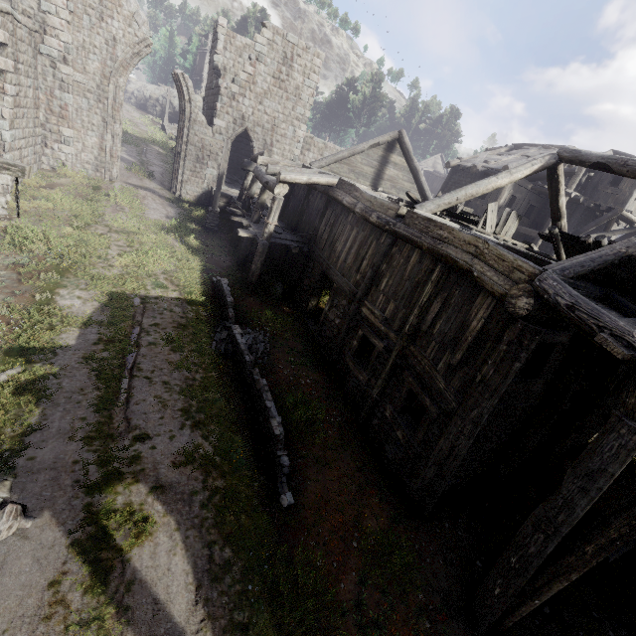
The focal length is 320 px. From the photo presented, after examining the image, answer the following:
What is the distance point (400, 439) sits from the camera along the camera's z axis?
800 centimetres

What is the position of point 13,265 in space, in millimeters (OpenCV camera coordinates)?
(-9556, -1637, 9977)

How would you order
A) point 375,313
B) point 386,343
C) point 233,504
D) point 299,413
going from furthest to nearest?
point 375,313, point 386,343, point 299,413, point 233,504

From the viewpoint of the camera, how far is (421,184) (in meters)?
17.1

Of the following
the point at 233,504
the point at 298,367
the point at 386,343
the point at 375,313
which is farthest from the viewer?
the point at 298,367

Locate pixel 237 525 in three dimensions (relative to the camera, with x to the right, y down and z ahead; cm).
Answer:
(-151, 385, 591)

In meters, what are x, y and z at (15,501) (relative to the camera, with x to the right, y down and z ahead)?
(-4.79, 2.90, 5.04)

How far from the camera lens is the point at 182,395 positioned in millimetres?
7883

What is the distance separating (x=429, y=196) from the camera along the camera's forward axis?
17.1 m

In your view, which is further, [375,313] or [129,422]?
[375,313]

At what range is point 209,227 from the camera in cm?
1817

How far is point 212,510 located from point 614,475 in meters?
6.52

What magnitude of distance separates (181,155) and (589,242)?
2152 centimetres

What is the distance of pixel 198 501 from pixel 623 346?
7.41 metres

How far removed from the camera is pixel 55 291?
31.6ft

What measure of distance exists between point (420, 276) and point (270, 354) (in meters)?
5.48

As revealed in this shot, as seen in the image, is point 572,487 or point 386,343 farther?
point 386,343

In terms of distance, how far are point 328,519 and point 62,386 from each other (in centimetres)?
648

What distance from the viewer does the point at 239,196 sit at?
60.3 feet

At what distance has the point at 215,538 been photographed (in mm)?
5555

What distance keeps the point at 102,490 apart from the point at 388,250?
868 cm

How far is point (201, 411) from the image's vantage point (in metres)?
7.72

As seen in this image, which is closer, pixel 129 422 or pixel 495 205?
pixel 129 422
